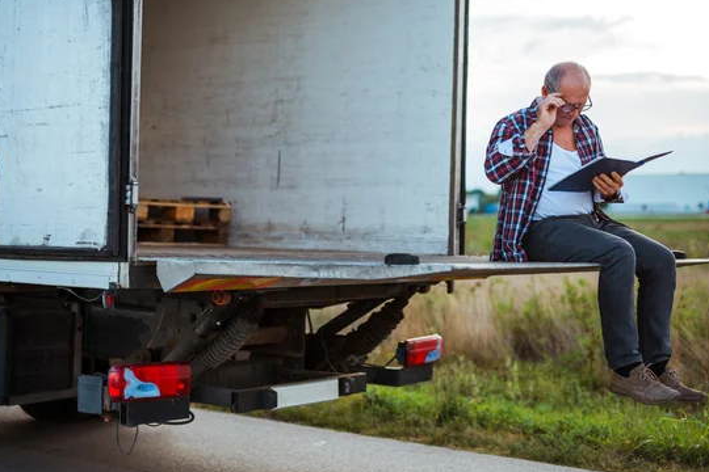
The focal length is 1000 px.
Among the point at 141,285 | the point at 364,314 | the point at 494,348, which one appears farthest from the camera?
the point at 494,348

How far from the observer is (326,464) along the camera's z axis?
6.44 meters

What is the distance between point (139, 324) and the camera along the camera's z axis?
5.30 metres

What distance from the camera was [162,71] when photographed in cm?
793

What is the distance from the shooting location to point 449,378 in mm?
8375

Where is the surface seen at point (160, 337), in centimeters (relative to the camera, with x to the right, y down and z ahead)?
(-101, 53, 521)

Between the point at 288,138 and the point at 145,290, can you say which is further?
the point at 288,138

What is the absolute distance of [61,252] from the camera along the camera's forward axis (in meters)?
4.82

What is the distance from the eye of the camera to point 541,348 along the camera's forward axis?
9.34m

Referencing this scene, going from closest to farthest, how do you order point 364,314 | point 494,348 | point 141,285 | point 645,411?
point 141,285
point 364,314
point 645,411
point 494,348

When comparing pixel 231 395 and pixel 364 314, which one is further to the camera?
pixel 364 314

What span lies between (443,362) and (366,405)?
1464 millimetres

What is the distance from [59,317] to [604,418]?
3838 millimetres

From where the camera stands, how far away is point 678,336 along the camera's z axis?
8274 millimetres

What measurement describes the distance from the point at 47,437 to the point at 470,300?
4837 millimetres

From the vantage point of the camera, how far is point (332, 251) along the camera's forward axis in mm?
6612

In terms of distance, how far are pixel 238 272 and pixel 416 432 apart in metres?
3.57

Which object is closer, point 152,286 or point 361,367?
point 152,286

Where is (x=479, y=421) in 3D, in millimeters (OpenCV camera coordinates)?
(933, 1382, 7417)

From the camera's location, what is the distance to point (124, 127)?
4582 millimetres

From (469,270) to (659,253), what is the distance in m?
1.19

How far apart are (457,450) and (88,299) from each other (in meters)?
2.84

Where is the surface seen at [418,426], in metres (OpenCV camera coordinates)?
(0.48, 1.44, 7.54)
